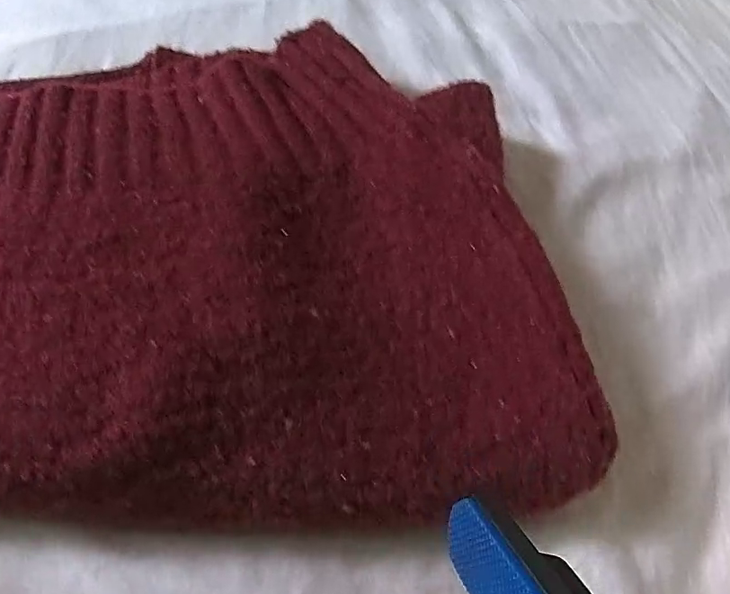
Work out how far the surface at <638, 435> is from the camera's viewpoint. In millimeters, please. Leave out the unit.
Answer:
215
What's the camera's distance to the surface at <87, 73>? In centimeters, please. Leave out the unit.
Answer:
26.5
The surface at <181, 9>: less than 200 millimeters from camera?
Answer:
no
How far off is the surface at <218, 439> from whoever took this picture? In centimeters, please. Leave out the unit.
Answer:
16.4
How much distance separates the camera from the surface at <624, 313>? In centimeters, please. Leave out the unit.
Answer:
24.3
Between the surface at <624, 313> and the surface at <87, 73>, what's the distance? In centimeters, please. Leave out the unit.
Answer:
30.5
